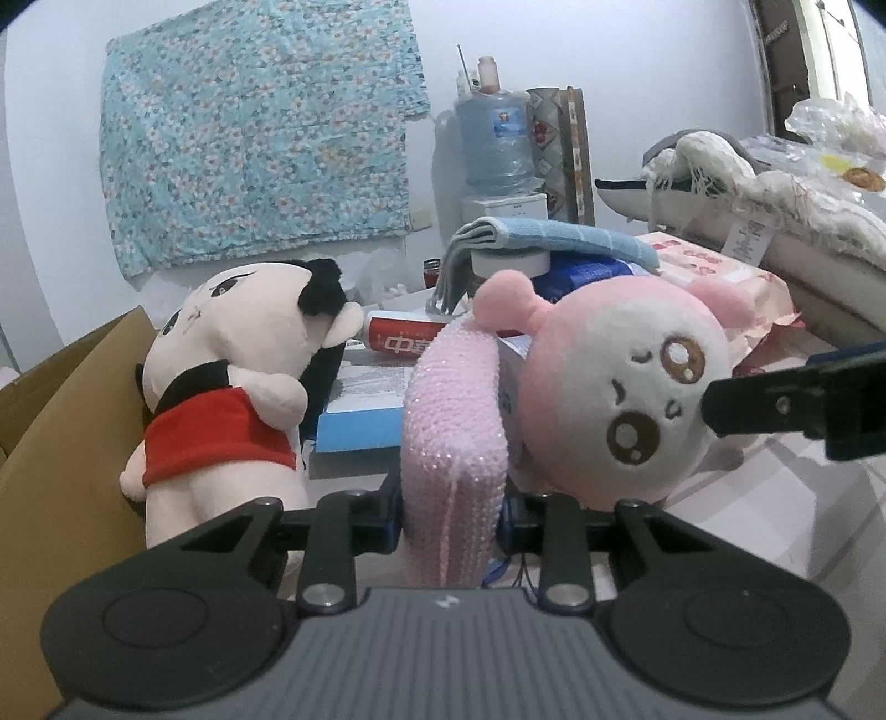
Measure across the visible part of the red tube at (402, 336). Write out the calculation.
Actual span ≈ 3.0 cm
Edge pixels: (398, 355), (408, 313)
Span in pixels = √((408 − 398)² + (355 − 313)²) = 43 px
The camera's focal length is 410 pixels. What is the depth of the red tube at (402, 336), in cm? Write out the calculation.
Depth = focal length × actual span ÷ span in pixels = 410 × 3.0 ÷ 43 = 28.6 cm
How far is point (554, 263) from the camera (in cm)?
24.7
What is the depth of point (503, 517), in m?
0.100
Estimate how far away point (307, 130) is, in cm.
136.6
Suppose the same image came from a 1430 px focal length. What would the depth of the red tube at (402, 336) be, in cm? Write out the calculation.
Depth = focal length × actual span ÷ span in pixels = 1430 × 3.0 ÷ 43 = 99.8 cm
